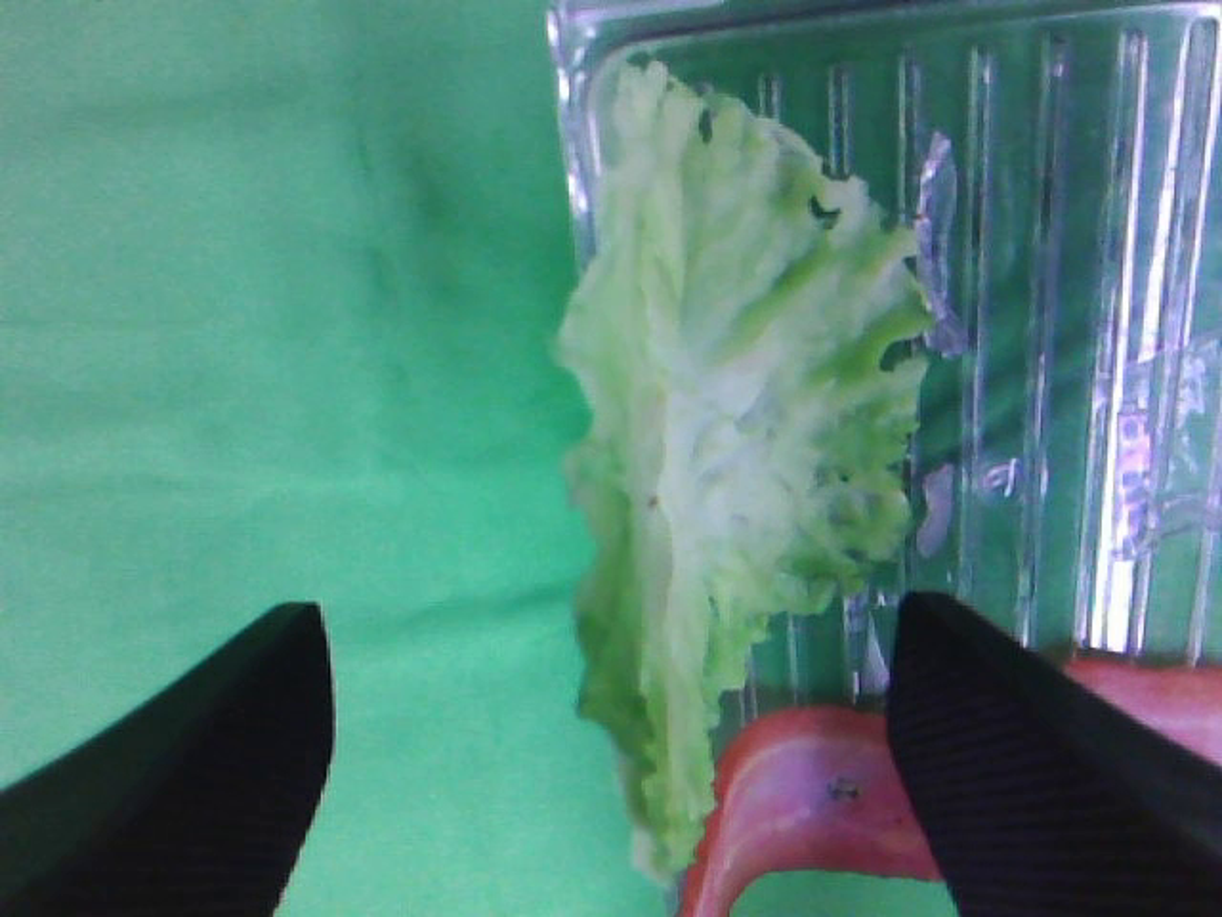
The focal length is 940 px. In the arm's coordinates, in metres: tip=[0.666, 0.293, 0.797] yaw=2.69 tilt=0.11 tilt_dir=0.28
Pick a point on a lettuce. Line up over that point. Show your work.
Lettuce: pixel (745, 297)
Where the gripper would land: (606, 664)
Offset right in the picture ~ 0.018 m
Offset up in the picture ~ 0.031 m
Picture right, in the arm's axes = (cos(yaw), sin(yaw)) = (cos(2.69), sin(2.69)) = (-0.900, 0.436)
Picture up, in the arm's axes = (-sin(yaw), cos(yaw)) = (-0.436, -0.900)
Move = offset right * picture right + offset up * picture up = 0.018 * (-0.900, 0.436) + 0.031 * (-0.436, -0.900) = (-0.030, -0.020) m
New position = tip + move = (0.666, 0.293) + (-0.030, -0.020) = (0.636, 0.273) m
Distance to move = sqrt((-0.030)**2 + (-0.020)**2) = 0.036 m
Lined up before the move (within 0.02 m)? 0.036 >= 0.02, so no
